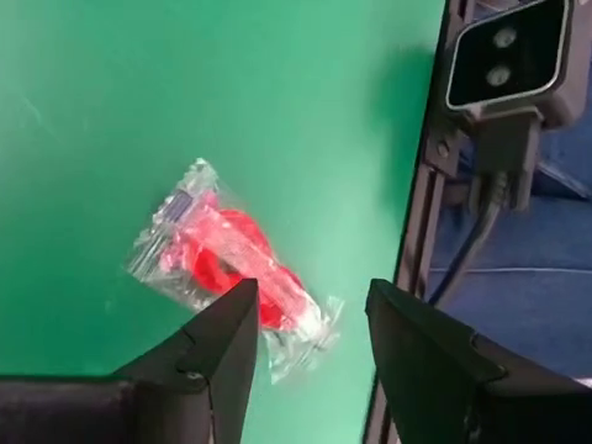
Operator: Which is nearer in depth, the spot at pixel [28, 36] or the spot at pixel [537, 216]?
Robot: spot at pixel [28, 36]
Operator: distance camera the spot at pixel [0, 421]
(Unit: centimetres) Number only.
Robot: 3.4
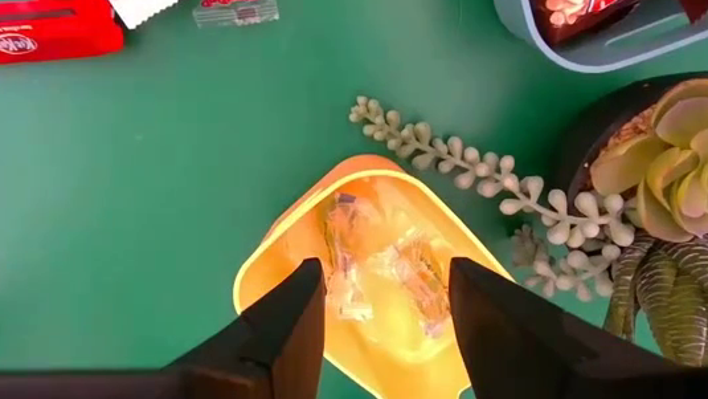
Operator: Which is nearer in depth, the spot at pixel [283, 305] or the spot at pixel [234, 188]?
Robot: spot at pixel [283, 305]
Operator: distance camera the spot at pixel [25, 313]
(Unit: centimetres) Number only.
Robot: 25.6
